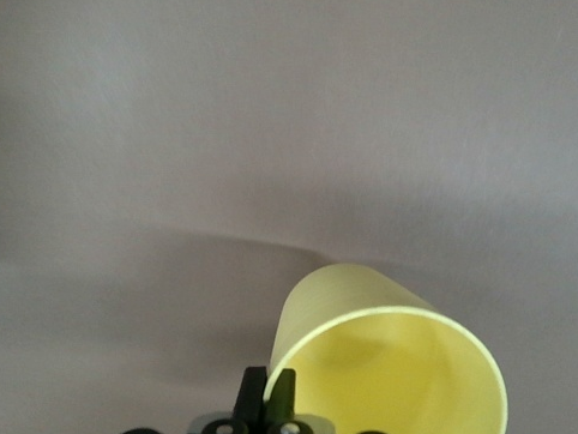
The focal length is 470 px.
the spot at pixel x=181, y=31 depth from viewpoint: 211 millimeters
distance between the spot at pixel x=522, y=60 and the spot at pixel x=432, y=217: 89 millimeters
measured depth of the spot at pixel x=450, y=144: 233 millimeters
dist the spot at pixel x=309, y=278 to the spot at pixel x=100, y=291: 101 millimeters
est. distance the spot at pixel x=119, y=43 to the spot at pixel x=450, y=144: 162 millimeters
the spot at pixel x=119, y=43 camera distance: 209 millimeters
